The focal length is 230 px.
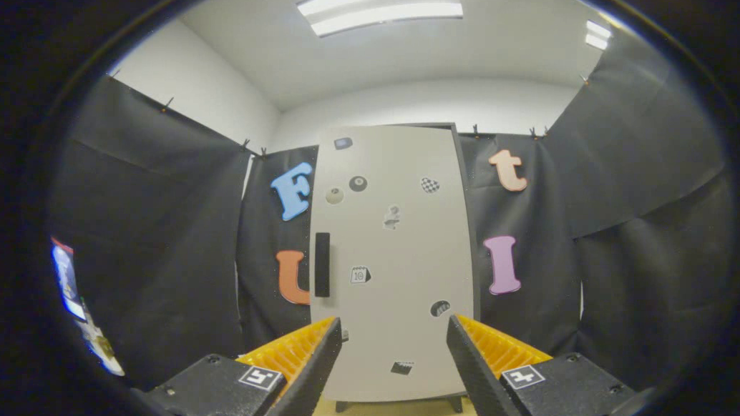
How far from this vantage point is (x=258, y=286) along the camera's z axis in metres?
1.034

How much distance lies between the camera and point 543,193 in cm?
94.2

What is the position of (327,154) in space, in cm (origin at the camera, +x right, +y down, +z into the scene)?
(-11.1, -15.8, 57.5)

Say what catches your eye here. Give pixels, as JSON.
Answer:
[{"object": "tall pale shoe cabinet", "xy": [393, 268]}, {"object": "black vertical handle", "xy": [322, 264]}]

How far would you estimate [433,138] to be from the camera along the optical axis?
525mm

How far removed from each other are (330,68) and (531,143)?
1713 mm

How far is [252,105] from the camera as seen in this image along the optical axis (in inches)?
66.22

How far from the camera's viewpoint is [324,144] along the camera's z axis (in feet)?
1.941

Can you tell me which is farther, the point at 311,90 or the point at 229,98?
the point at 311,90

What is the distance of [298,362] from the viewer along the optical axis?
0.086m

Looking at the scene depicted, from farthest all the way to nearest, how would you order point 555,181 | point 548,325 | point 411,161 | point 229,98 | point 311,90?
point 311,90 → point 229,98 → point 555,181 → point 548,325 → point 411,161

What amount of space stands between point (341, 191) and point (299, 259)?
676 mm

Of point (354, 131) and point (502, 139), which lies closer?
point (354, 131)

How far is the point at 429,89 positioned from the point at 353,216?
1812 millimetres

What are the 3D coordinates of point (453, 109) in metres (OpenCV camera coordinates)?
(0.618, -0.891, 1.547)

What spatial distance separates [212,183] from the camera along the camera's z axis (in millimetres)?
1038

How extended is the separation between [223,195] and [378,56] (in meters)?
1.676

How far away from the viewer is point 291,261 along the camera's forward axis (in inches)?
41.52
